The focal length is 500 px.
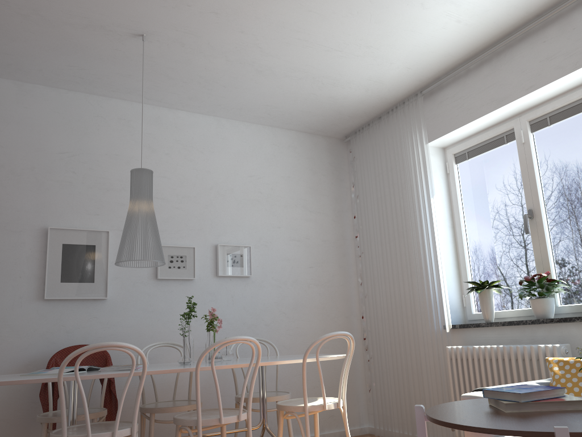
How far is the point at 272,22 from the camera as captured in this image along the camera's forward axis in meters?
3.28

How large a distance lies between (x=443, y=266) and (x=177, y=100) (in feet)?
8.45

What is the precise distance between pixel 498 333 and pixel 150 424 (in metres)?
2.41

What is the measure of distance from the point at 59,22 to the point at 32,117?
95cm

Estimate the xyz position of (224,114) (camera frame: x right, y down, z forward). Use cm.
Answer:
(-60, -102, 458)

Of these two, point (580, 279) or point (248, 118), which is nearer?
point (580, 279)

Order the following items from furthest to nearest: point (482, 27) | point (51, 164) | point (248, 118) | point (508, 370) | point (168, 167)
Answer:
point (248, 118) > point (168, 167) > point (51, 164) > point (482, 27) > point (508, 370)

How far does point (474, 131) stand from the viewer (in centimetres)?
405

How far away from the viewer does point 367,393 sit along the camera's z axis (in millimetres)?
4756

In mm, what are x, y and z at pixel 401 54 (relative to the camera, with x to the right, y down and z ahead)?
(820, -1281, 3737)

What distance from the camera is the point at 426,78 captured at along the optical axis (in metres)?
4.11

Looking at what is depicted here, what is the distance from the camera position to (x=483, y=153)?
160 inches

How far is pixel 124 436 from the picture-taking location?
2.37m

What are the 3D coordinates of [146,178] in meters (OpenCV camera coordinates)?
(-0.88, -0.30, 3.09)

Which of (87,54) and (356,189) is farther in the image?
(356,189)

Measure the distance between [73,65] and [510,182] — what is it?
3.35m

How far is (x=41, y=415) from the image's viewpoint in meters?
3.11

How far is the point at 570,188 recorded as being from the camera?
3415 millimetres

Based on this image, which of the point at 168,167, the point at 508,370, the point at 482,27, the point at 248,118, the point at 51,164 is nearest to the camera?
the point at 508,370

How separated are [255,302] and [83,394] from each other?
2233mm

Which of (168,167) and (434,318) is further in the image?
(168,167)

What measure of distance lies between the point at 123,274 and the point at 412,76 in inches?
109

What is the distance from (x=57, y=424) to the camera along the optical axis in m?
3.48
